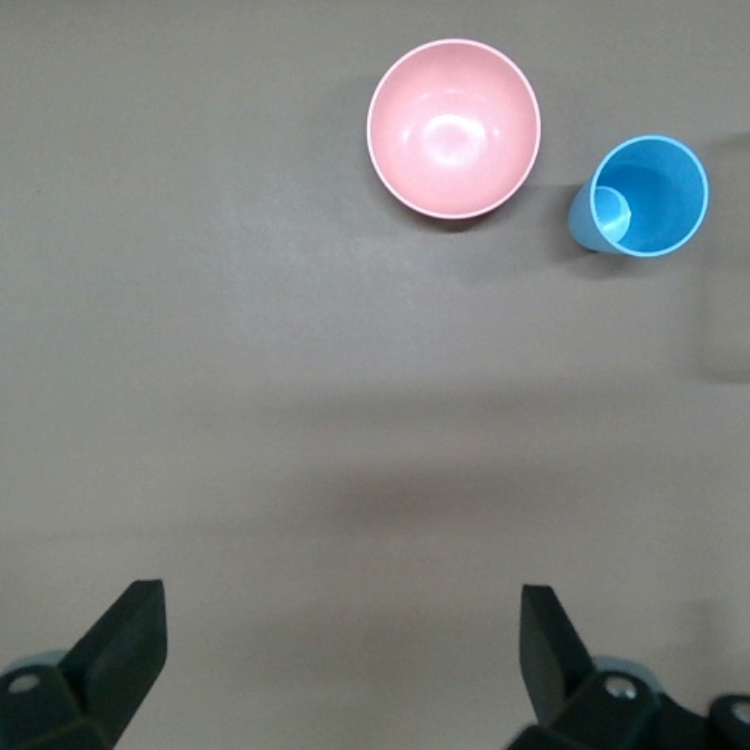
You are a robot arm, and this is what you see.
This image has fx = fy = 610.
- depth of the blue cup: 19 inches
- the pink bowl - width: 5 inches
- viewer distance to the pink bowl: 20 inches
